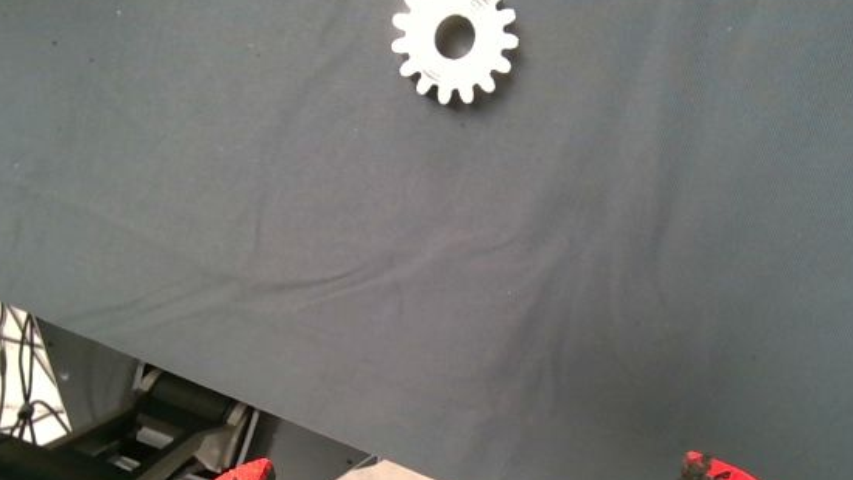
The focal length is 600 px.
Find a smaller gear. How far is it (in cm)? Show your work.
Pixel: (454, 0)
Edge pixels: (396, 38), (507, 31)
Size in the image = √((507 − 396)² + (38 − 31)²) = 111 px
Real size ≈ 4.8 cm
Distance from the camera = focal length × real size / size in the image = 600 × 4.8 / 111 = 25.9 cm
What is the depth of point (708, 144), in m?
0.275
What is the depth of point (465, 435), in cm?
32.8
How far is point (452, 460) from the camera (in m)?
0.334
